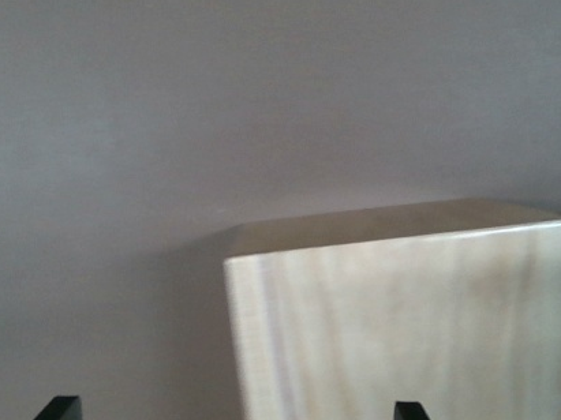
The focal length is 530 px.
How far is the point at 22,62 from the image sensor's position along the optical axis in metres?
0.588

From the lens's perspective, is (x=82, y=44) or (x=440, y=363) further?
(x=82, y=44)

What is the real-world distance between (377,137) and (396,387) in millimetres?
295

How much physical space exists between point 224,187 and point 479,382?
0.334 m

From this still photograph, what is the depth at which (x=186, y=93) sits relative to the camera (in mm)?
591

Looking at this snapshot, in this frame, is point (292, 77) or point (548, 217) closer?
point (548, 217)

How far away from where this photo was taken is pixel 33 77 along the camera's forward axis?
58.9 cm

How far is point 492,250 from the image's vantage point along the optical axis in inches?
15.22

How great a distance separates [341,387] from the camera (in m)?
0.395

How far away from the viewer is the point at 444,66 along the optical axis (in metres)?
0.589

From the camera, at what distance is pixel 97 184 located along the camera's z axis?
0.599m

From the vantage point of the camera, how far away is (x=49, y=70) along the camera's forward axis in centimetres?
58.9

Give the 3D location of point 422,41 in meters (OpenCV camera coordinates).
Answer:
(0.155, -0.184, 0.587)

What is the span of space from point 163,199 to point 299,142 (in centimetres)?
16.7

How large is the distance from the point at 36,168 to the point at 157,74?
175 mm

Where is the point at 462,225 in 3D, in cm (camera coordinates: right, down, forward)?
(14.2, 1.3, 41.7)

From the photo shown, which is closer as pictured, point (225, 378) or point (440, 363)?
point (440, 363)

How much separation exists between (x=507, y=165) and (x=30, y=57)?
54.6 centimetres

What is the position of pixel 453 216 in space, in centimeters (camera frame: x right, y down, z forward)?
(15.5, 0.6, 47.7)

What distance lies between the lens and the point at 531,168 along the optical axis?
1.969ft

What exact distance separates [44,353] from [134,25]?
0.394m
